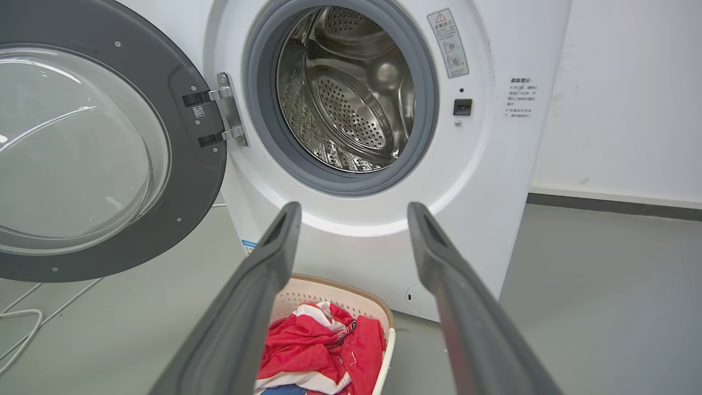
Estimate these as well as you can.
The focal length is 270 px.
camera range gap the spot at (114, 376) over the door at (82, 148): 18 centimetres
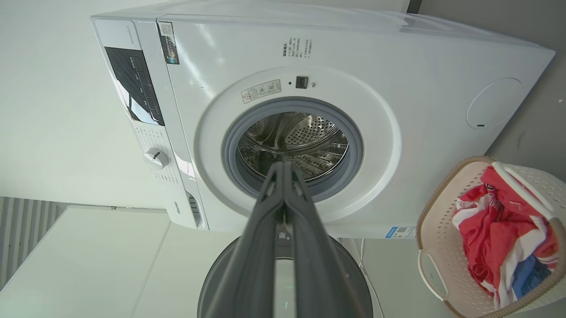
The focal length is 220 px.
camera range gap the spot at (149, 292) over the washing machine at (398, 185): 57 centimetres
